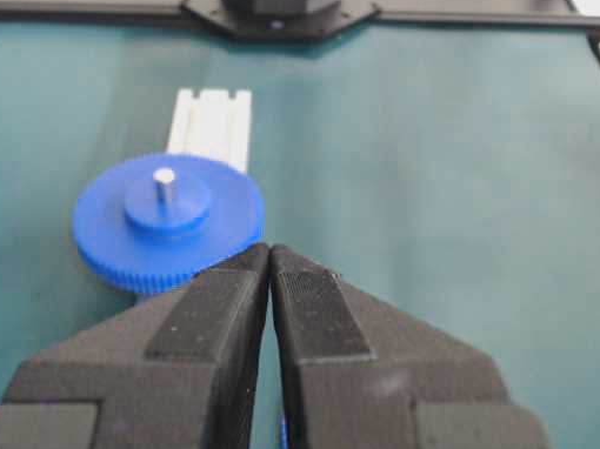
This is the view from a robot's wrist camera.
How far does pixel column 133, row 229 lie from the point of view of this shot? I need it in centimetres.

46.8 centimetres.

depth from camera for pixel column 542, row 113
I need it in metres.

0.714 metres.

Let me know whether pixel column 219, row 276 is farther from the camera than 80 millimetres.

Yes.

